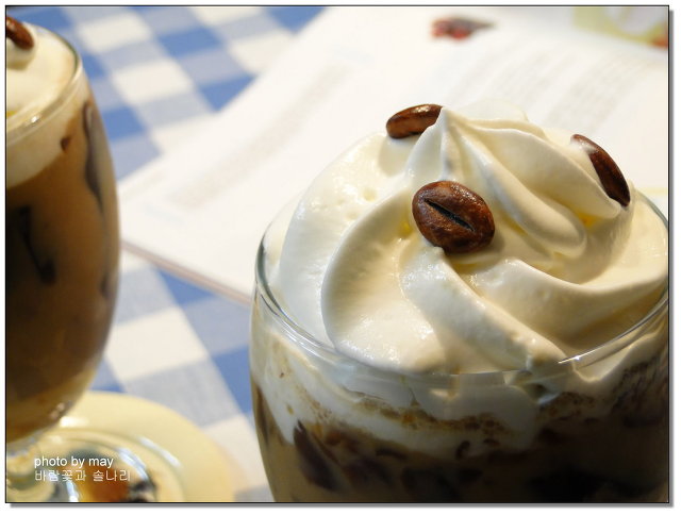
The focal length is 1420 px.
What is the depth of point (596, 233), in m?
0.237
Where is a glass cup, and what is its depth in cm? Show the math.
Location: (56, 270)
Edges: (34, 500), (72, 50)
Apparent span = sqrt((72 - 34)^2 + (500 - 50)^2) = 452 px
Actual span ≈ 9.7 cm
Distance from the camera = focal length * actual span / apparent span = 1420 * 9.7 / 452 = 30.5 cm
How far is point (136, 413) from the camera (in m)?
0.365
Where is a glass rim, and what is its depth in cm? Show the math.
Location: (446, 379)
Edges: (283, 328), (660, 312)
Apparent span = sqrt((660 - 283)^2 + (328 - 312)^2) = 377 px
Actual span ≈ 6.1 cm
Distance from the camera = focal length * actual span / apparent span = 1420 * 6.1 / 377 = 23.0 cm
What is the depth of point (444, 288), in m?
0.224
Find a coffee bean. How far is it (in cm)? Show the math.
Location: (452, 217)
Edges: (414, 195), (491, 241)
Apparent span = sqrt((491 - 414)^2 + (241 - 195)^2) = 90 px
Actual span ≈ 1.4 cm
Distance from the camera = focal length * actual span / apparent span = 1420 * 1.4 / 90 = 22.1 cm
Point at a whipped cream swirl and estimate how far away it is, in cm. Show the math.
Location: (480, 293)
Edges: (269, 254), (665, 248)
Apparent span = sqrt((665 - 269)^2 + (254 - 248)^2) = 396 px
Actual span ≈ 6.5 cm
Distance from the camera = focal length * actual span / apparent span = 1420 * 6.5 / 396 = 23.3 cm
